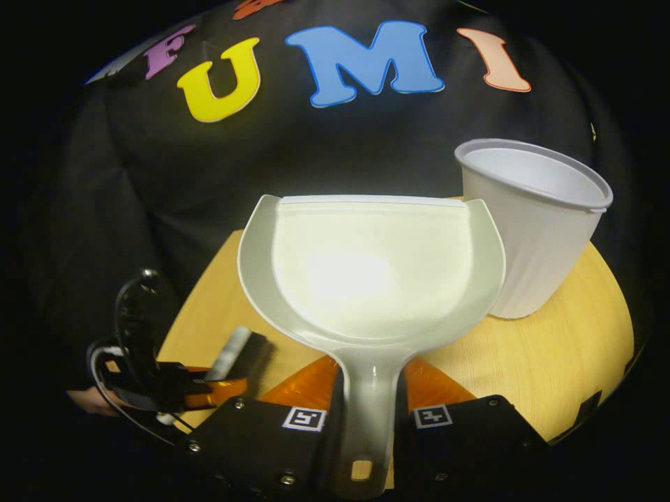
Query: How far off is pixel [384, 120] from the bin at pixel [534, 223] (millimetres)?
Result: 469 millimetres
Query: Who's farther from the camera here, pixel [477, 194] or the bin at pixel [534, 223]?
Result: pixel [477, 194]
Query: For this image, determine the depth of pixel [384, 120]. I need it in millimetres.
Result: 457 millimetres
